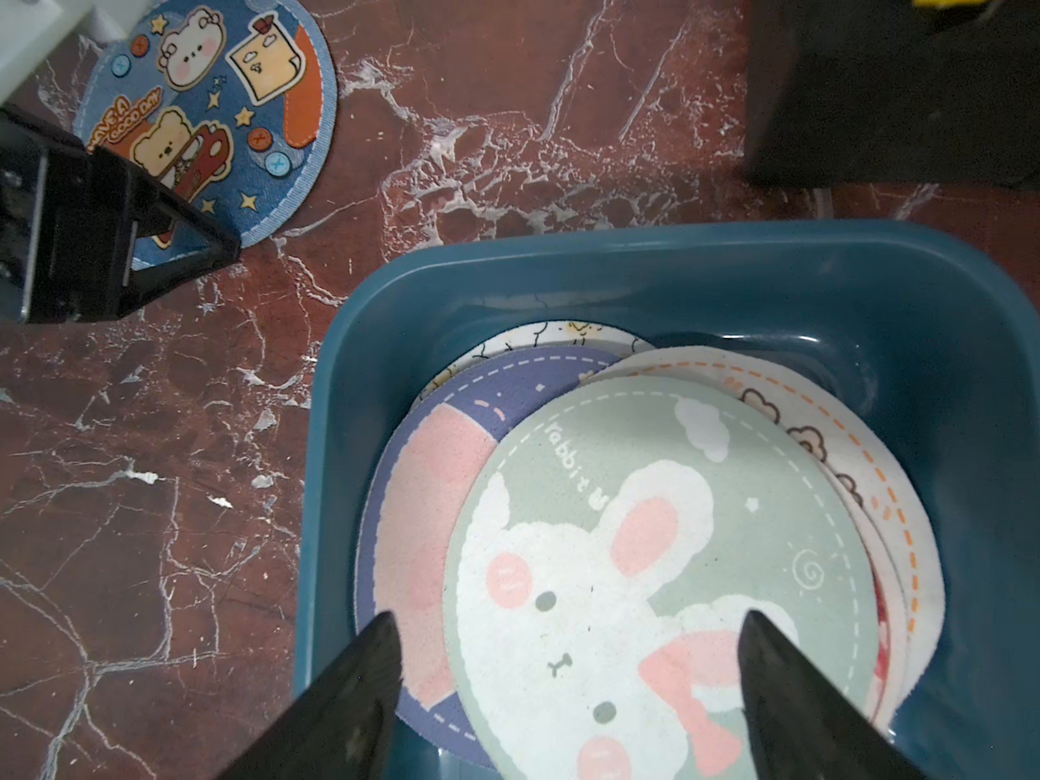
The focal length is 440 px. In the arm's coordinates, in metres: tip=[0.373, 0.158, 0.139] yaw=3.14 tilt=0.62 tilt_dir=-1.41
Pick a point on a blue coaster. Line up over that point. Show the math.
Blue coaster: at (210, 99)
Where the gripper would land: (592, 545)
Gap right in the picture ≈ -0.235 m
Gap up in the picture ≈ 0.237 m
Picture right, in the arm's axes = (cos(yaw), sin(yaw)) = (cos(3.14), sin(3.14)) = (-1.000, 0.002)
Picture up, in the arm's axes = (-sin(yaw), cos(yaw)) = (-0.002, -1.000)
Move = gap right × picture right + gap up × picture up = -0.235 × (-1.000, 0.002) + 0.237 × (-0.002, -1.000) = (0.235, -0.237) m
Target = tip + move = (0.373, 0.158) + (0.235, -0.237) = (0.608, -0.079) m
Length of the move = √(0.235² + (-0.237)²) = 0.334 m
Lined up to begin with (within 0.02 m)? 0.334 ≥ 0.02, so no
